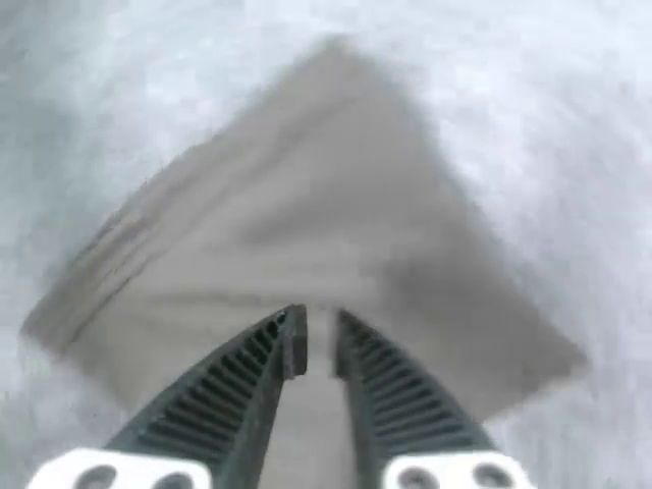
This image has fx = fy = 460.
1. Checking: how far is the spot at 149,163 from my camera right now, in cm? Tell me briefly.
The spot at 149,163 appears at a camera distance of 19.0 cm.
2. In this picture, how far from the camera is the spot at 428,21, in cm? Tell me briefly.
In this image, the depth of the spot at 428,21 is roughly 18.8 cm.
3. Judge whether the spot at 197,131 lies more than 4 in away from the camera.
yes
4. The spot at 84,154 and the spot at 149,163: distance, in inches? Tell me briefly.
The spot at 149,163 lies at a distance from the spot at 84,154 of about 1.0 in.
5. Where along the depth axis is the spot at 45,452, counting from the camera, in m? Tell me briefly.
Measured from the camera, the spot at 45,452 is 0.206 m away.
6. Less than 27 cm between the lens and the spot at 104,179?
yes
